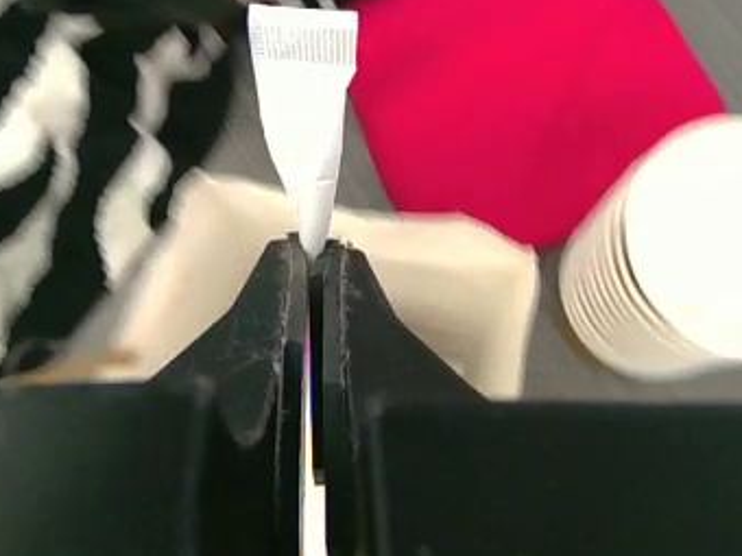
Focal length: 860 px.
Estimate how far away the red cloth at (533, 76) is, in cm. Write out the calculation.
Physical span ≈ 21.7 cm
Edge pixels: (378, 167), (659, 3)
Span in the image = √((659 − 378)² + (167 − 3)²) = 325 px
Distance = focal length × physical span ÷ span in the image = 860 × 21.7 ÷ 325 = 57.4 cm
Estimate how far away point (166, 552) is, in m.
0.036
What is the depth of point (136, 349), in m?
0.266
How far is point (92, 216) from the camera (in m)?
0.528
